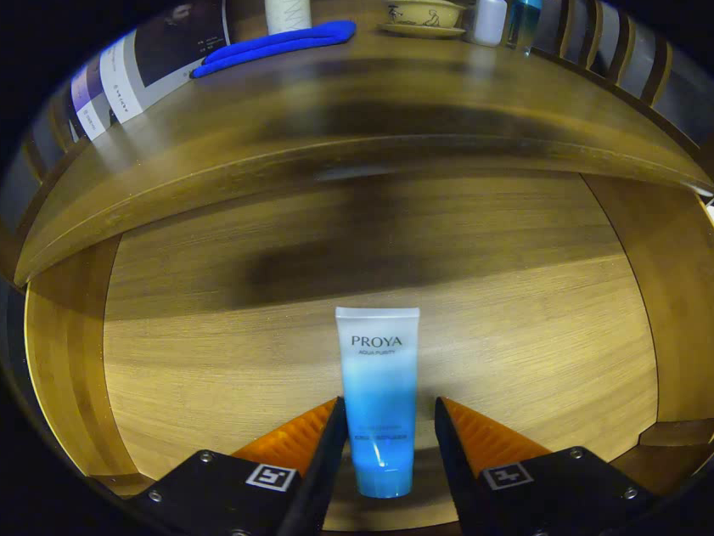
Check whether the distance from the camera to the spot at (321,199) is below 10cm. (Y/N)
N

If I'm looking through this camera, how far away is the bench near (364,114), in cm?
Roughly 7.6cm.

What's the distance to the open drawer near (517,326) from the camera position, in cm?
14.5cm or so.

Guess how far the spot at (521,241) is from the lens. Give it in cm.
Roughly 16.9cm from the viewpoint.

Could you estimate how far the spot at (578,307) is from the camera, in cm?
Its depth is about 14.4cm.

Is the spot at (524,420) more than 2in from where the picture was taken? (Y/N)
Y

